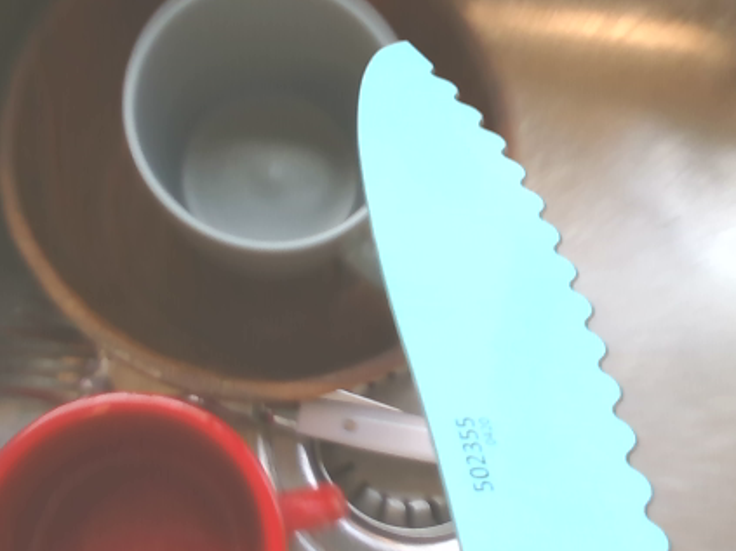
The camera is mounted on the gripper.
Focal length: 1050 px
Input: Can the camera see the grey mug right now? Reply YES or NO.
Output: YES
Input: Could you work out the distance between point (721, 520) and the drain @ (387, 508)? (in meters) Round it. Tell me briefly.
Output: 0.12 metres or so.
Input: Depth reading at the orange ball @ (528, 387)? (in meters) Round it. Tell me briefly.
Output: I can't spot any orange ball.
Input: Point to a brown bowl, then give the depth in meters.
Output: (66, 238), 0.35 metres
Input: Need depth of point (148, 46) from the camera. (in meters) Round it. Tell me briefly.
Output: It's 0.32 metres away.
